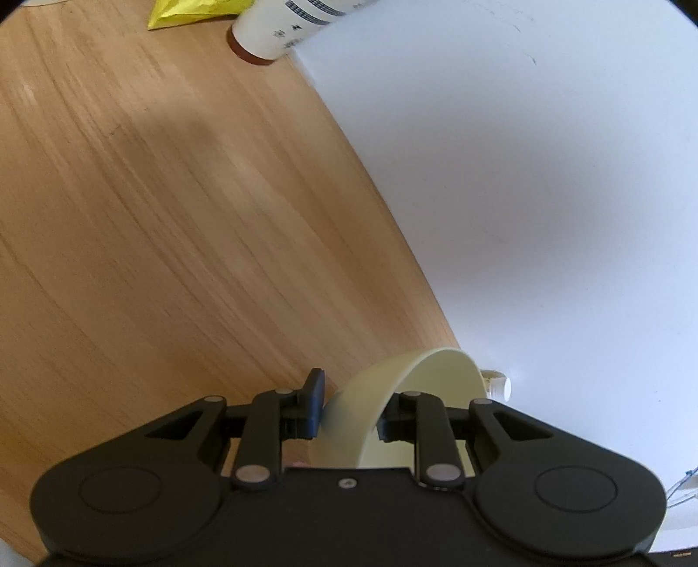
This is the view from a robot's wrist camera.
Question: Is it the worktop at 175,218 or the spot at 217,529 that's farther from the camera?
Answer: the worktop at 175,218

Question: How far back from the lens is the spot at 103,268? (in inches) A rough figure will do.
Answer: 8 inches

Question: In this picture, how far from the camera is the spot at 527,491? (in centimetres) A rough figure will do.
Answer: 5 centimetres

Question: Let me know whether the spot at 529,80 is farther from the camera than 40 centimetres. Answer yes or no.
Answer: no

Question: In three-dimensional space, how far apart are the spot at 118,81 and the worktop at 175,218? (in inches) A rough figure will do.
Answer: 6 inches

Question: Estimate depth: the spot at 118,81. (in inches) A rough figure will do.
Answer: 7 inches

